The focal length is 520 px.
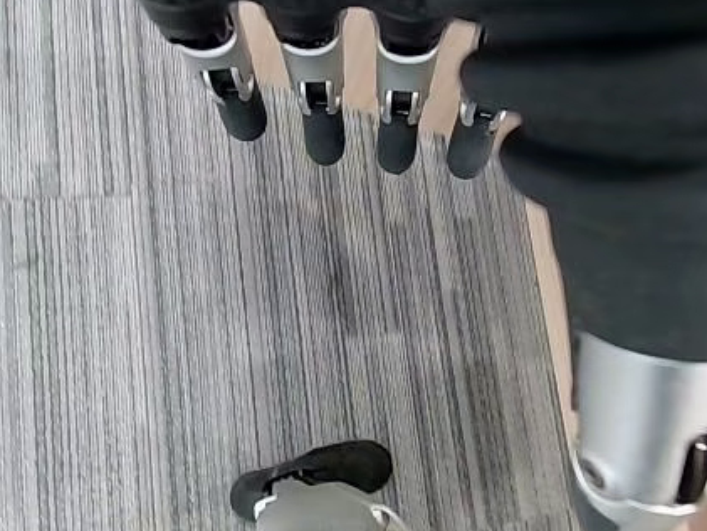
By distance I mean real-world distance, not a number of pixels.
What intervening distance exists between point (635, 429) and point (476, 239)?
2.038ft

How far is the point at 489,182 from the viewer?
2.293ft

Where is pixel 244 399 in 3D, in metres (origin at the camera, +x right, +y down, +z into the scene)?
(-0.121, 0.150, 0.581)

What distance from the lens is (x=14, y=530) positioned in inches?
20.17

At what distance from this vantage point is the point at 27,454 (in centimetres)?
52.8

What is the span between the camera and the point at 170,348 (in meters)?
0.576

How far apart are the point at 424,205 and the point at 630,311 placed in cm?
61.9

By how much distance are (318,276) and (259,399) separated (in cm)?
15.7

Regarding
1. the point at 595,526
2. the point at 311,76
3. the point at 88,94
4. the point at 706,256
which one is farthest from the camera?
the point at 88,94

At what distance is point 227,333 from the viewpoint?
23.30 inches

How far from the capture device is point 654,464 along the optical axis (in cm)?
7.4

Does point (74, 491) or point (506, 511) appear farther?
point (506, 511)

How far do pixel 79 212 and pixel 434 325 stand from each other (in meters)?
0.425

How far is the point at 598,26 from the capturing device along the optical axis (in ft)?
0.162

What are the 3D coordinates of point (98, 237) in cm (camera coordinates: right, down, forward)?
(-28.0, -3.0, 58.4)

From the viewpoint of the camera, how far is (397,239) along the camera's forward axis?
0.656 metres

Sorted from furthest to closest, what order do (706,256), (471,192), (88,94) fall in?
(471,192) > (88,94) > (706,256)

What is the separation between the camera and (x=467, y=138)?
0.161 meters

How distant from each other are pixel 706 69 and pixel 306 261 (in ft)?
1.928

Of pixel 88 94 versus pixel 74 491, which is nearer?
pixel 74 491

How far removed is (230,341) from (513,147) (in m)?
0.557

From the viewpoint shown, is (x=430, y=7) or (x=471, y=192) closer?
(x=430, y=7)

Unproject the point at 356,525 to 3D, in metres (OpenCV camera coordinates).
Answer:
(0.002, 0.137, 0.270)
